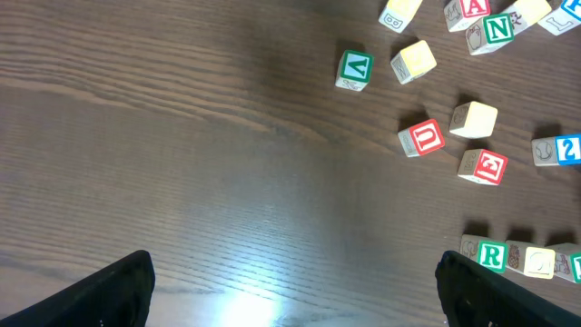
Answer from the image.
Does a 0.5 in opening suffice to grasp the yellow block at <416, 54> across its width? no
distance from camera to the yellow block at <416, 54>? That's 11.8 in.
